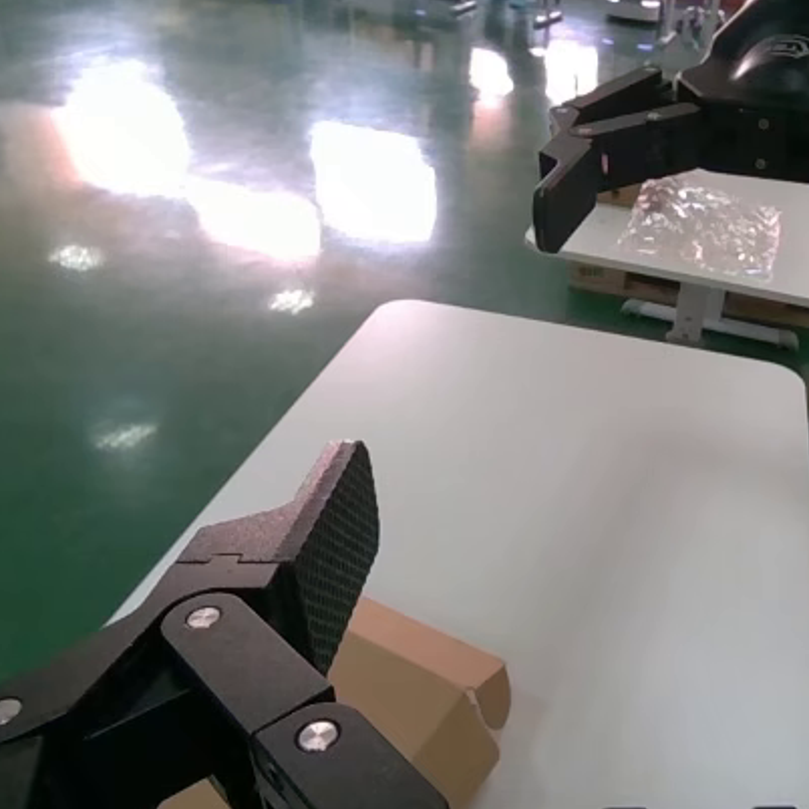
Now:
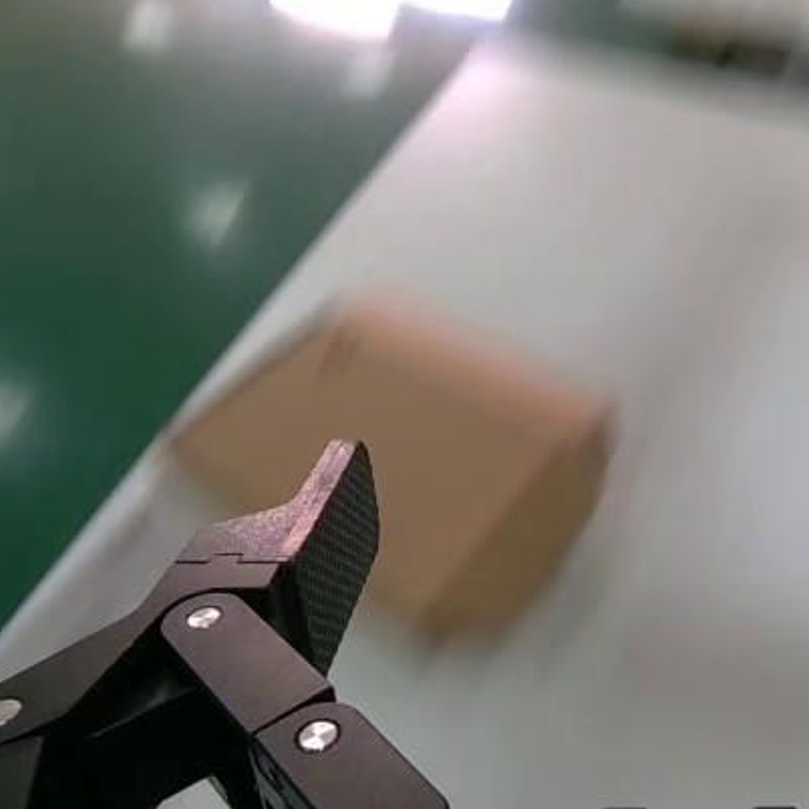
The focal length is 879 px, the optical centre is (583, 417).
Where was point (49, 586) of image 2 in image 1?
out of view
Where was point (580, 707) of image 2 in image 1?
out of view
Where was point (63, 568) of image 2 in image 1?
out of view
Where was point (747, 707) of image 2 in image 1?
out of view
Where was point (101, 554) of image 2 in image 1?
out of view
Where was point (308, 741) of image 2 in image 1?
on the gripper
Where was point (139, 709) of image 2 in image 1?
on the gripper
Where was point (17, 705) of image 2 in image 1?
on the gripper
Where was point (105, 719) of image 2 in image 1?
on the gripper
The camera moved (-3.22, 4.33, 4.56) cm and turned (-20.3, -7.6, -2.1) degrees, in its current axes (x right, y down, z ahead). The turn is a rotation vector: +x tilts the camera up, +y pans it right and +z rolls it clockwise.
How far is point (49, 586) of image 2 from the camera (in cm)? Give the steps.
Same point in image 1: out of view, so can't triangulate
Depth ≈ 53.1 cm
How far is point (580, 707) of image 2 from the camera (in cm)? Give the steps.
Same point in image 1: out of view, so can't triangulate
Depth ≈ 50.3 cm
